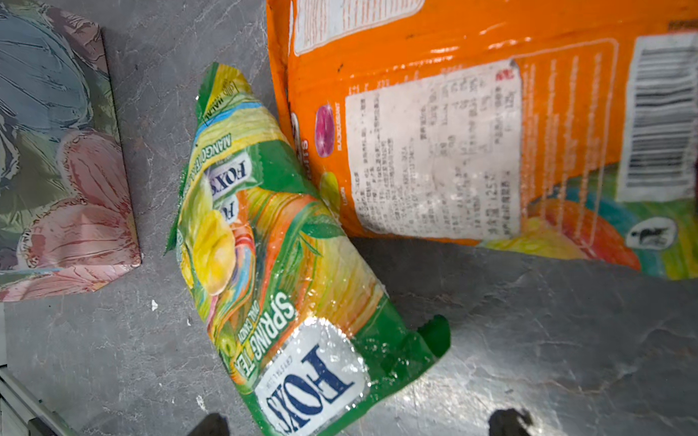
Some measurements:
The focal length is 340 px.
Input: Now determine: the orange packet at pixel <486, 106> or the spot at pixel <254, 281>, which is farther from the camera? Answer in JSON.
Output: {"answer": "spot at pixel <254, 281>"}
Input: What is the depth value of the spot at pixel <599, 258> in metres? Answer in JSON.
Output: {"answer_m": 0.094}
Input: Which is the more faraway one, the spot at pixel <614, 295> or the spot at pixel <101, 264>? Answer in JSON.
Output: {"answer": "spot at pixel <101, 264>"}
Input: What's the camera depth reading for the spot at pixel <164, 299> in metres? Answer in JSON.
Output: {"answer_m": 0.263}
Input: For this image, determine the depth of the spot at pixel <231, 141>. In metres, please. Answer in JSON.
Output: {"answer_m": 0.148}
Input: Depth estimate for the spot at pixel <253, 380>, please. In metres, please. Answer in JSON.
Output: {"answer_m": 0.163}
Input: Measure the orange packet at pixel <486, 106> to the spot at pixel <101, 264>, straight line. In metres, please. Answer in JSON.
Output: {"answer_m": 0.285}
